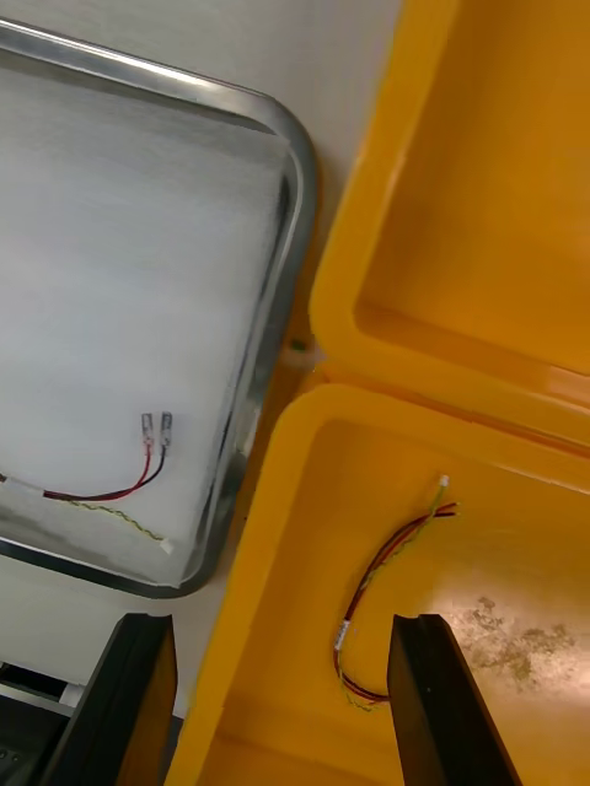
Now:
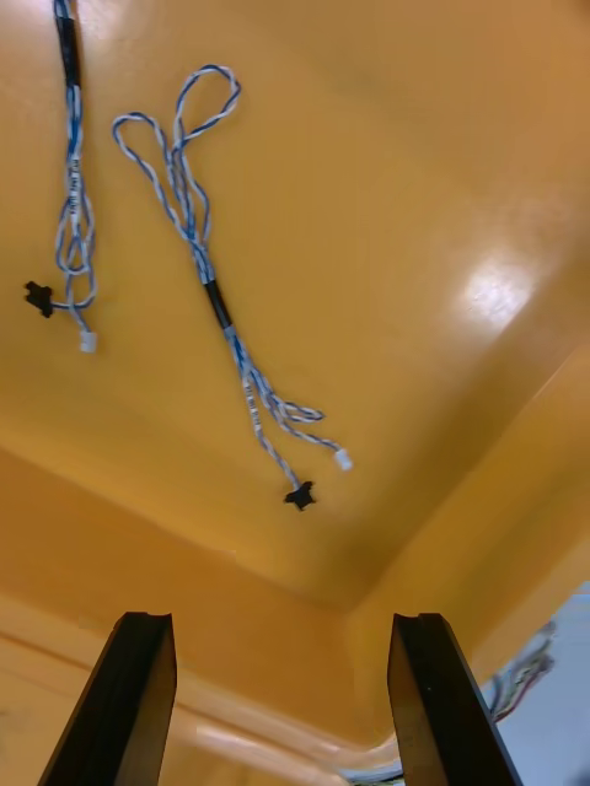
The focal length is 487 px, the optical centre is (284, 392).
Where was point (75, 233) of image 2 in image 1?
out of view
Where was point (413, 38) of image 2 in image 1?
out of view
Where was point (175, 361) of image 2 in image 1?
out of view
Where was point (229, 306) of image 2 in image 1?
out of view
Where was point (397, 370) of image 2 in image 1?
out of view
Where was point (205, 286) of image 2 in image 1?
out of view
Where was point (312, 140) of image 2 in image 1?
out of view
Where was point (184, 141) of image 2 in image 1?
out of view
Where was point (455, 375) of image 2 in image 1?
out of view
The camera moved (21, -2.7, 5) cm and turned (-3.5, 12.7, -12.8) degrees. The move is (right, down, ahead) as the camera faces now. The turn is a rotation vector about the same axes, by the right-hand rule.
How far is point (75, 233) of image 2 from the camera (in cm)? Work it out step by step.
Match in image 1: out of view, so can't triangulate
Estimated depth: about 18.2 cm
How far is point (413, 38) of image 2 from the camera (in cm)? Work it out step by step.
Match in image 1: out of view, so can't triangulate
Estimated depth: about 16.7 cm
